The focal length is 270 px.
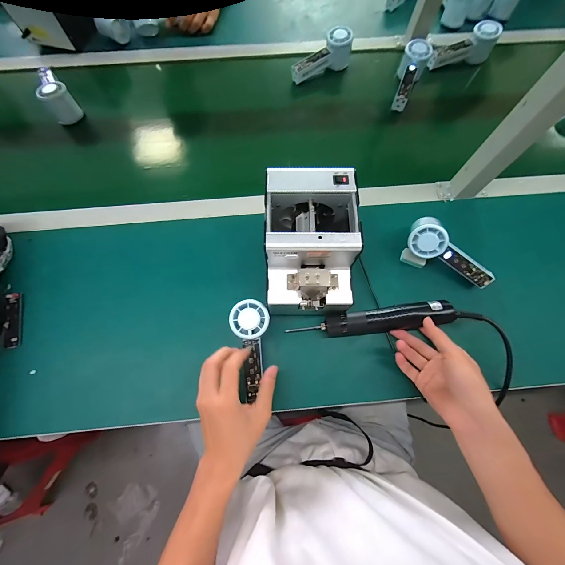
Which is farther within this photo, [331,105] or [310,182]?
[331,105]

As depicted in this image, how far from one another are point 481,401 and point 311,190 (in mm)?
332

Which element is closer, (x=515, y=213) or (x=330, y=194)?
(x=330, y=194)

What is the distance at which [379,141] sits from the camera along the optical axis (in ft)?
2.694

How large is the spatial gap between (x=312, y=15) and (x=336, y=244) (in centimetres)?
75.4

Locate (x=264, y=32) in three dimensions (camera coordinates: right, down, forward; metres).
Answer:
(-0.049, -0.665, 0.717)

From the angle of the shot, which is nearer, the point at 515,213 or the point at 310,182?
the point at 310,182

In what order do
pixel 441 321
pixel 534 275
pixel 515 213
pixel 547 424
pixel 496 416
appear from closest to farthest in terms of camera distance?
pixel 496 416
pixel 441 321
pixel 515 213
pixel 534 275
pixel 547 424

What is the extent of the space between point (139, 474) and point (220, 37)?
1.445 metres

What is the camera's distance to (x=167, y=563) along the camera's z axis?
0.308 metres

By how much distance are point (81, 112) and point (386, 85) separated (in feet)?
2.391

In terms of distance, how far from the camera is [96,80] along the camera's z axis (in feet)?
2.256

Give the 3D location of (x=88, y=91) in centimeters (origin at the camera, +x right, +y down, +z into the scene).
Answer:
(-50.0, -49.3, 69.5)

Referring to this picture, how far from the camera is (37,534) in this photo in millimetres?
949

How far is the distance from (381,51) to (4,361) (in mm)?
969

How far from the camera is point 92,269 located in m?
0.531

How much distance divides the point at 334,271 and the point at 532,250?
0.650m

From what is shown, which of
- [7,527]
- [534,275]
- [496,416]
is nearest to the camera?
[496,416]

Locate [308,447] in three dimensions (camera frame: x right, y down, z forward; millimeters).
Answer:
(48, 297, 486)

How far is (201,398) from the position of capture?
33.4 centimetres

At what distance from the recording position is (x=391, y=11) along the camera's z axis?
0.719 m

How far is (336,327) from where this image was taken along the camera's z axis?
41.9 cm

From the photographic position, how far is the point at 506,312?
79.5cm
